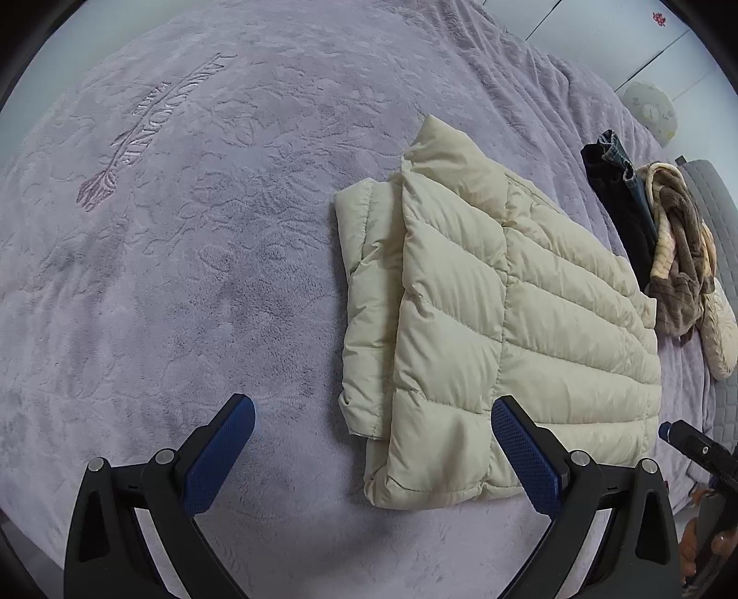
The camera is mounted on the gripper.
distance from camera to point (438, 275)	0.141 m
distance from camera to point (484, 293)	0.154 m
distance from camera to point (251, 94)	0.188 m
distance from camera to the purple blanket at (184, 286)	0.145 m
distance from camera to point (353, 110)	0.216 m
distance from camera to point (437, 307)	0.141 m
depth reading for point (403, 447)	0.122 m
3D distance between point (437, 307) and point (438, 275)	0.017 m
